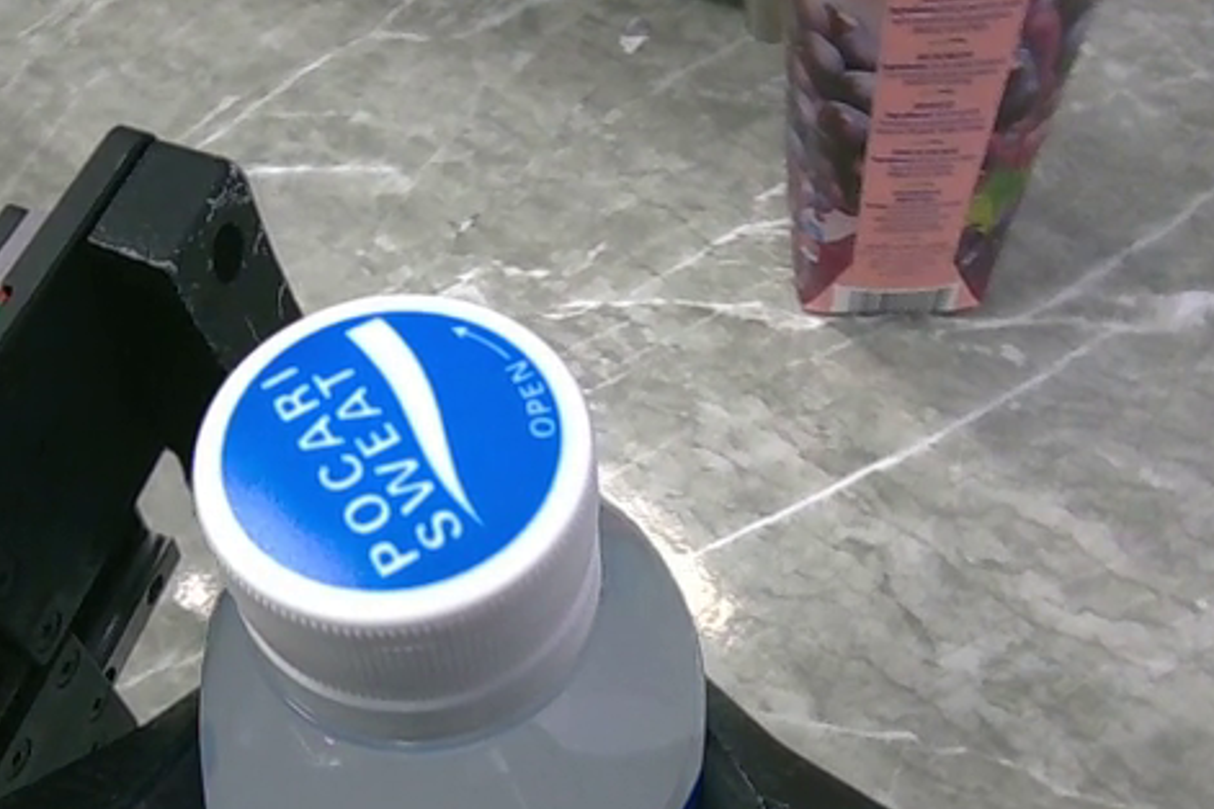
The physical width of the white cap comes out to 1.1in.
